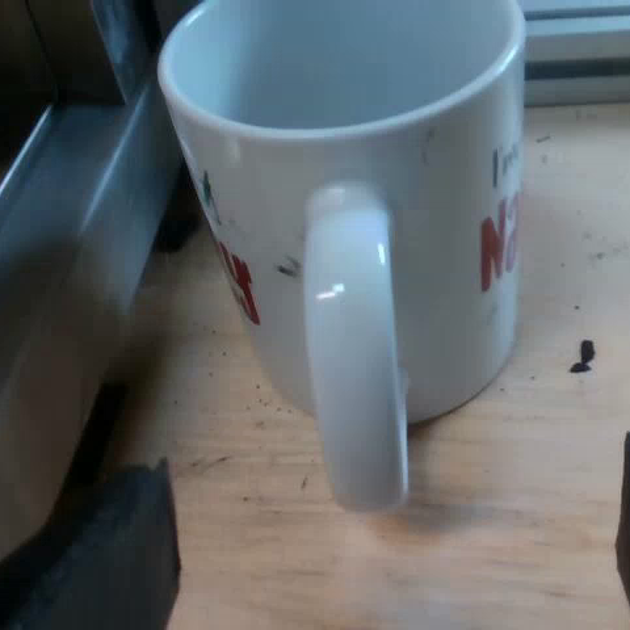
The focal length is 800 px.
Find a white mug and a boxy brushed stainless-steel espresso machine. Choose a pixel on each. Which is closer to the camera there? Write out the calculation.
White mug: pixel (349, 130), depth ≈ 15.9 cm
Boxy brushed stainless-steel espresso machine: pixel (64, 160), depth ≈ 23.2 cm
Comparison: 15.9 < 23.2
Closer: white mug
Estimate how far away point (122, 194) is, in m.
0.234
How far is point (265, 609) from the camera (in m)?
0.190
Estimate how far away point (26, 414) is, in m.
0.184
